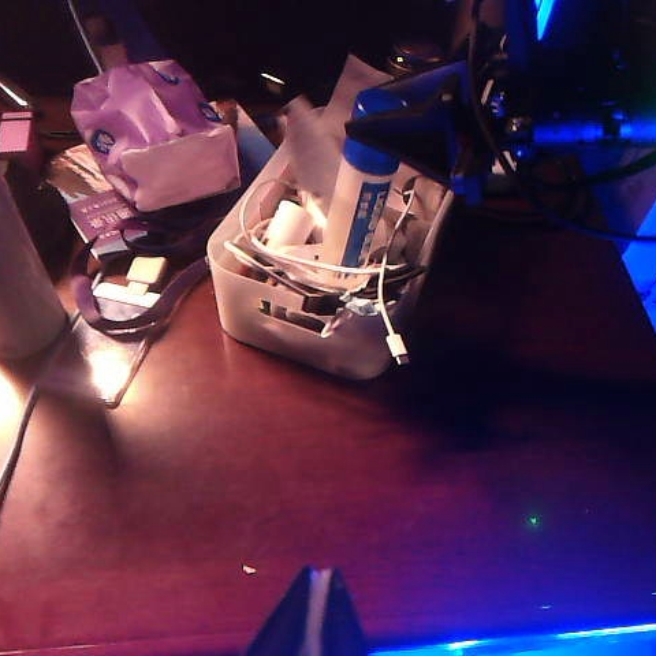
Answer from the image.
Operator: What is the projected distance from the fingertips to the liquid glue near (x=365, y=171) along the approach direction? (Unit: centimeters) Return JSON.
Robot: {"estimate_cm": 32.5}
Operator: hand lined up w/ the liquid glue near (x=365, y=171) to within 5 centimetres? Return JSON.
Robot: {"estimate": true}
